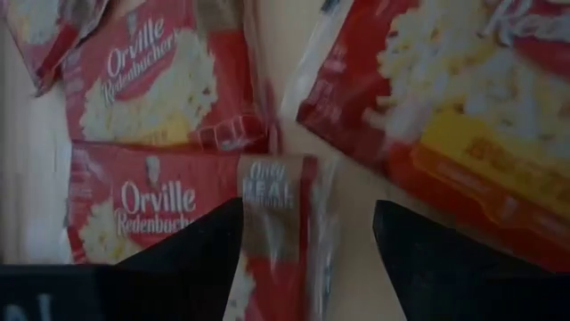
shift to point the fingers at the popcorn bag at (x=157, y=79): Left: 81 millimetres / up: 45 millimetres.
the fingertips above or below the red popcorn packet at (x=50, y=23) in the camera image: Below.
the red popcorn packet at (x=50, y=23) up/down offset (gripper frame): Up: 81 millimetres.
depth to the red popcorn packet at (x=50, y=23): 213 millimetres.
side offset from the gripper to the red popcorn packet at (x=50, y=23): Left: 187 millimetres.
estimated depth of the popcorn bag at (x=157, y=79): 157 millimetres.
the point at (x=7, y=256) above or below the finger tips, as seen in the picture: Below.
